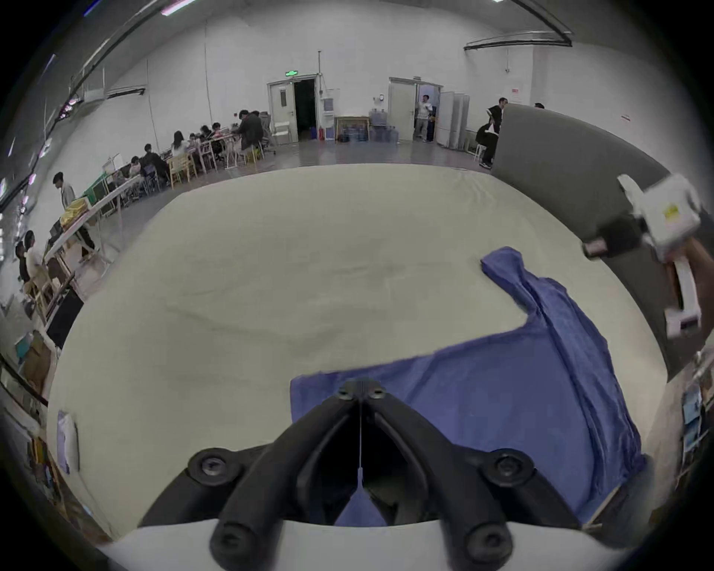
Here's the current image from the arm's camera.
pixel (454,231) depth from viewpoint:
19.9 inches.
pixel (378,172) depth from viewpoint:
34.7 inches.
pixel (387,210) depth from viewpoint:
22.8 inches.
